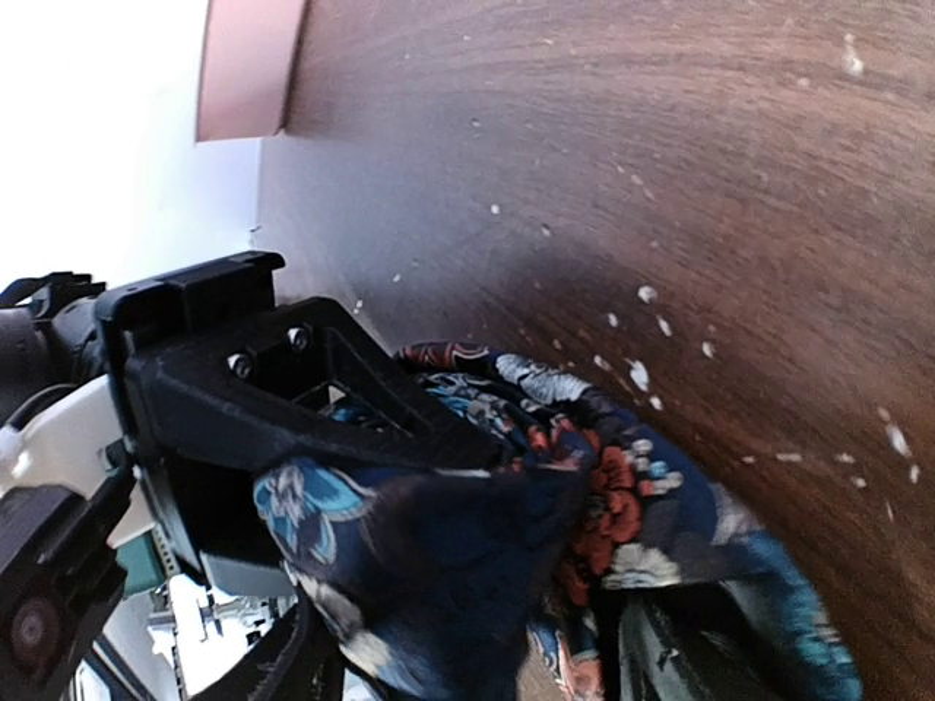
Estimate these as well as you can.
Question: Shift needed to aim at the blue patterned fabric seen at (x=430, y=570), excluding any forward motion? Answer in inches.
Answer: 0.3 inches to the left, 1.1 inches up

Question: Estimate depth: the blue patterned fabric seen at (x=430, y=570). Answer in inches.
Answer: 2.8 inches

